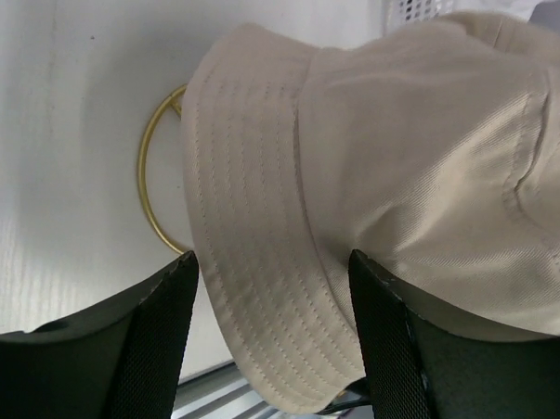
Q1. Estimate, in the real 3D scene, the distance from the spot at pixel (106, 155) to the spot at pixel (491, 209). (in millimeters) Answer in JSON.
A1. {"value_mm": 205}

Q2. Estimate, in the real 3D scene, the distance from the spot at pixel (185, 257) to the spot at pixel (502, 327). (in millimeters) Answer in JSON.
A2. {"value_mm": 103}

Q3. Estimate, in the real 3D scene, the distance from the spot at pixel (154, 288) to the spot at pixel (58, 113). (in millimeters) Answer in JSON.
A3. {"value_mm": 147}

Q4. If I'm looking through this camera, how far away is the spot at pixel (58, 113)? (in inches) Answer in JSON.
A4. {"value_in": 7.7}

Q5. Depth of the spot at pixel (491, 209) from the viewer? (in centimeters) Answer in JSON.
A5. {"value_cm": 12.8}

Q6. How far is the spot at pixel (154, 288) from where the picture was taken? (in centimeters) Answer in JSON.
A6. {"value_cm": 10.1}

